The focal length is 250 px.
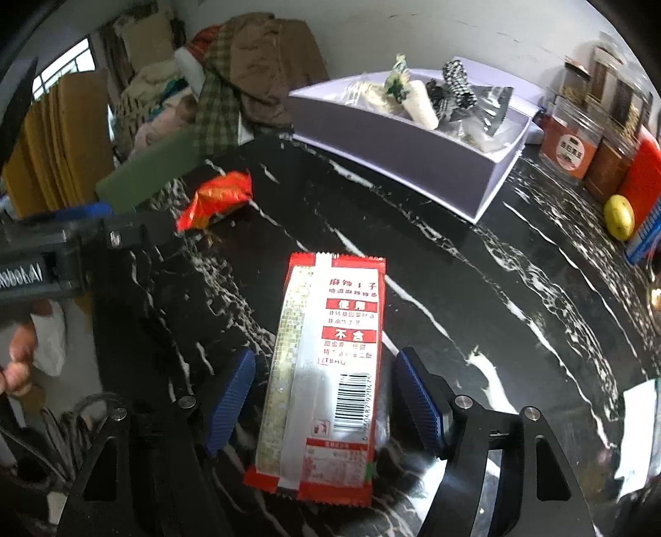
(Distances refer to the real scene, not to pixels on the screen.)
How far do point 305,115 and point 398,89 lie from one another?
12.1 centimetres

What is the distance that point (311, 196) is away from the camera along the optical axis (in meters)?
0.202

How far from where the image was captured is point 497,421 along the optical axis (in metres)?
0.065

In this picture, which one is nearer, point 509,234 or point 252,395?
point 252,395

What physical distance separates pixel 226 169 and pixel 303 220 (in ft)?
0.435

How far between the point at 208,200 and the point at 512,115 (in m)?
0.378

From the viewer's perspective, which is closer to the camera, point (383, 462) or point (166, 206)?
point (383, 462)

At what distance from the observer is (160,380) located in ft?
0.412

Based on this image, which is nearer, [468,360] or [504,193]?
[468,360]

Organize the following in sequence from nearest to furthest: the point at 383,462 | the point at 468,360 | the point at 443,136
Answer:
the point at 383,462 → the point at 468,360 → the point at 443,136

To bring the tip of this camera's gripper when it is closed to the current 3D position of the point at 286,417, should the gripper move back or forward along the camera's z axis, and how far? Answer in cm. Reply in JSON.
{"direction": "back", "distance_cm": 2.2}

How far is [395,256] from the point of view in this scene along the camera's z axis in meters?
0.163

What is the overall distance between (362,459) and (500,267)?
153 mm

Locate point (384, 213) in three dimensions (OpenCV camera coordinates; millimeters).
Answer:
(44, -52, 185)

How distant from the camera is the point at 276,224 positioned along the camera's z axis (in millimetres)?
186

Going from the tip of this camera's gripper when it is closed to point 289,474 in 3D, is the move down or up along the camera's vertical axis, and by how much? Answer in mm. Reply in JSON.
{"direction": "down", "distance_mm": 52}

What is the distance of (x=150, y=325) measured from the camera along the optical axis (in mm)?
147

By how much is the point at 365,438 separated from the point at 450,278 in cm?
10.9

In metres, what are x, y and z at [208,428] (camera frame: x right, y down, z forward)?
(-0.037, 0.046, 0.064)

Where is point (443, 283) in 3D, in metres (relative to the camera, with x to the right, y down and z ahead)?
(0.074, 0.001, 0.149)

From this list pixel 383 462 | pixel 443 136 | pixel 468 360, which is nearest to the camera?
pixel 383 462

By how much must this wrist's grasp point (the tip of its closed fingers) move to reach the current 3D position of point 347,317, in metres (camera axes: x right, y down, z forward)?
(0.010, -0.018, 0.005)

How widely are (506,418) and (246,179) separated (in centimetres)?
21.9

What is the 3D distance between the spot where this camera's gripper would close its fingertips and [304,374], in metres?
0.018

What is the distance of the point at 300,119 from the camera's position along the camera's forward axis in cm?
23.8

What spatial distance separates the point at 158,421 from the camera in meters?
0.064

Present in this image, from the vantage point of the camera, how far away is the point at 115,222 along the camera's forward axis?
0.077 meters
